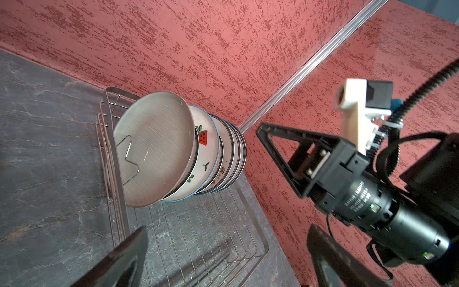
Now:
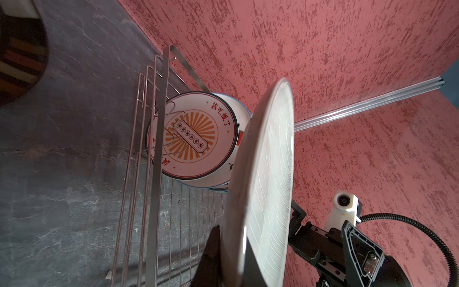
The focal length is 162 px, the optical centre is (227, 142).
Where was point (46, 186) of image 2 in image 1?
[36, 258]
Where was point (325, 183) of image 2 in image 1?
hidden
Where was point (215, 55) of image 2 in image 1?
[165, 72]
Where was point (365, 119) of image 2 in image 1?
[335, 60]
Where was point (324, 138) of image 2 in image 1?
[304, 96]
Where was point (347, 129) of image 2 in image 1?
[322, 77]
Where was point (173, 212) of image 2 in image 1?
[175, 228]
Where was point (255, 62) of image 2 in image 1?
[204, 60]
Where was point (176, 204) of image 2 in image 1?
[177, 220]
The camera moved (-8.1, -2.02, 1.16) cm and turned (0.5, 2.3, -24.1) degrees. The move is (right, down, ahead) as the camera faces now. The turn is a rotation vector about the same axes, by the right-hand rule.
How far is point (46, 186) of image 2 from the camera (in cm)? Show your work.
Same point in image 1: (36, 258)
Lens distortion: small, but non-square pixels can throw off triangulation
Estimated depth ≈ 18.1 cm
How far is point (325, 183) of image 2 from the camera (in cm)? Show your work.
Same point in image 1: hidden, so can't triangulate
Estimated depth ≈ 73.6 cm
